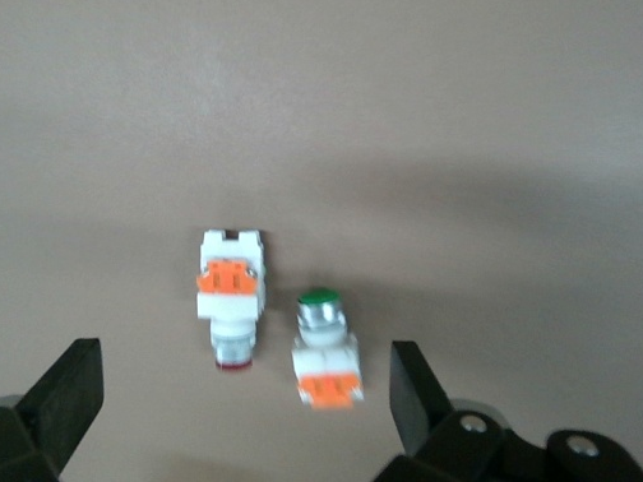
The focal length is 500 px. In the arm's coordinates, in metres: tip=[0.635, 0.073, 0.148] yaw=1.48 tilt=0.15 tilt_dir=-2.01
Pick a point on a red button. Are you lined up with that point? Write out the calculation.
Red button: pixel (231, 297)
Spot straight below the gripper: (294, 270)
Offset right in the picture ~ -0.034 m
Offset up in the picture ~ -0.010 m
Picture right, in the arm's axes = (cos(yaw), sin(yaw)) = (cos(1.48), sin(1.48)) = (0.091, 0.996)
Picture up, in the arm's axes = (-sin(yaw), cos(yaw)) = (-0.996, 0.091)
Move = offset right * picture right + offset up * picture up = -0.034 * (0.091, 0.996) + (-0.010) * (-0.996, 0.091) = (0.007, -0.035) m
Target = tip + move = (0.635, 0.073) + (0.007, -0.035) = (0.642, 0.038) m
Length of the move = sqrt(0.007**2 + (-0.035)**2) = 0.036 m
Lined up (within 0.02 m)? 0.036 >= 0.02, so no
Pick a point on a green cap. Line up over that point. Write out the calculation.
Green cap: pixel (319, 296)
Spot straight below the gripper: (294, 270)
Offset right in the picture ~ 0.016 m
Offset up in the picture ~ -0.013 m
Picture right, in the arm's axes = (cos(yaw), sin(yaw)) = (cos(1.48), sin(1.48)) = (0.091, 0.996)
Picture up, in the arm's axes = (-sin(yaw), cos(yaw)) = (-0.996, 0.091)
Move = offset right * picture right + offset up * picture up = 0.016 * (0.091, 0.996) + (-0.013) * (-0.996, 0.091) = (0.014, 0.015) m
Target = tip + move = (0.635, 0.073) + (0.014, 0.015) = (0.649, 0.088) m
Length of the move = sqrt(0.014**2 + 0.015**2) = 0.021 m
Lined up before moving (within 0.02 m)? 0.021 >= 0.02, so no
